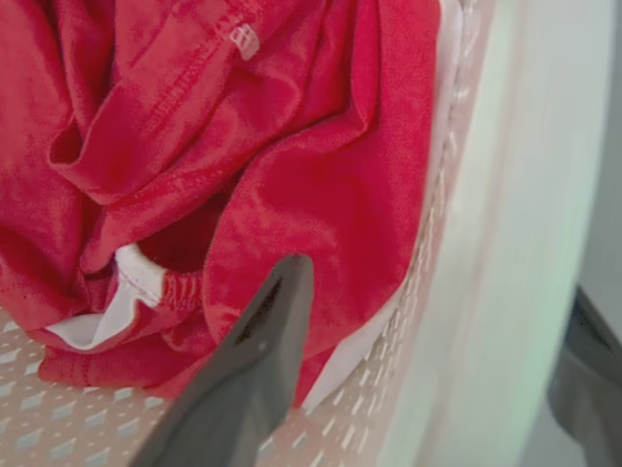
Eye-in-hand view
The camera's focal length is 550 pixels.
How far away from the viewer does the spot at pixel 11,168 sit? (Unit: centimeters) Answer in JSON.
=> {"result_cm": 22.0}
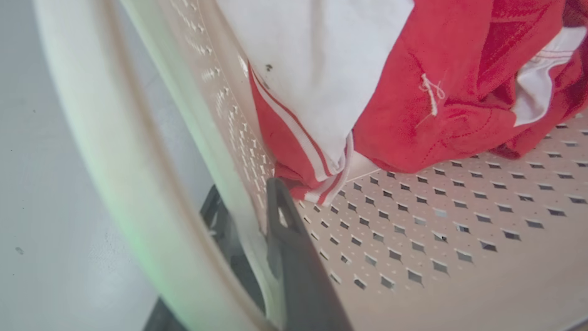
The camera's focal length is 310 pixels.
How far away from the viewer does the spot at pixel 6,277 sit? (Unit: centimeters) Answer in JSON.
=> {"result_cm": 40.7}
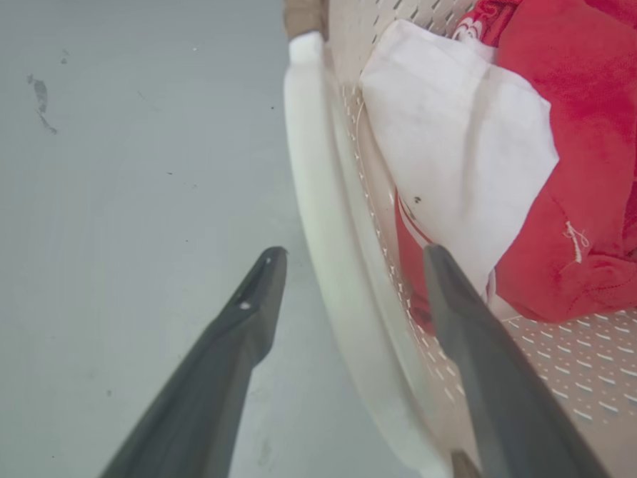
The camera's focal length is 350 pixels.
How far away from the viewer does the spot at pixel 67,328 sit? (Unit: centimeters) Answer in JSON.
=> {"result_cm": 27.8}
